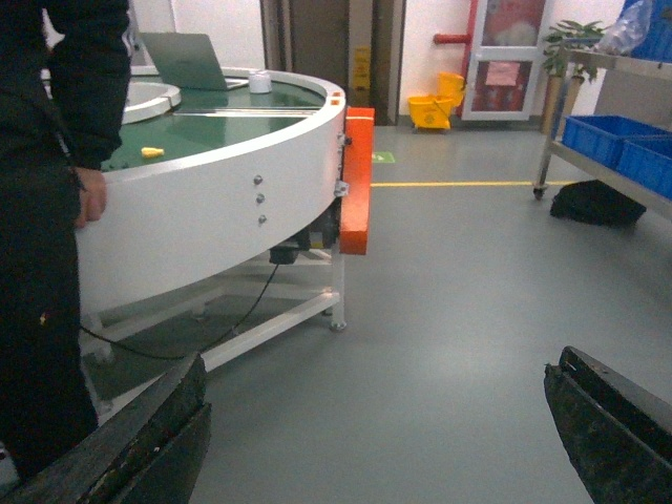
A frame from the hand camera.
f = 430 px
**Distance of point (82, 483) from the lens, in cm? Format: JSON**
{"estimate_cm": 6.2}

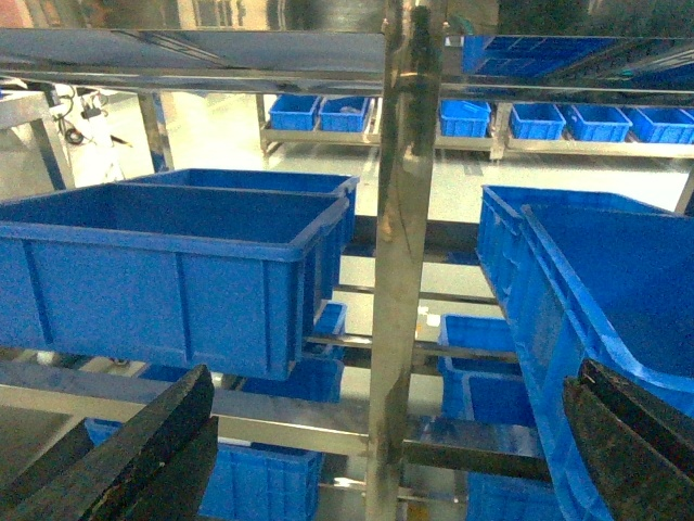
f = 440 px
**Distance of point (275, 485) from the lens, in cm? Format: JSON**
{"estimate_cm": 75.0}

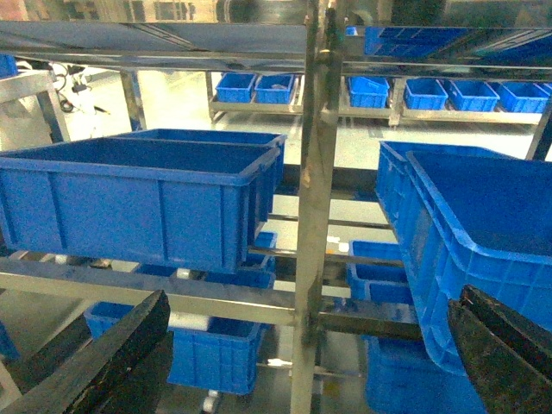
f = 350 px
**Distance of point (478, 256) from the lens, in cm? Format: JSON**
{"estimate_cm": 34.2}

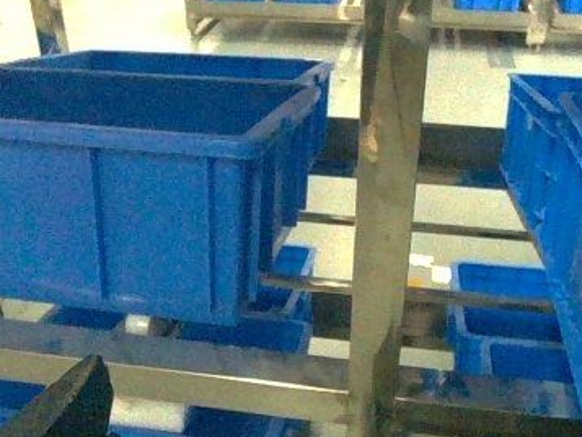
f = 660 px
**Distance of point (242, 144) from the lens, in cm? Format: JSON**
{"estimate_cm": 51.0}

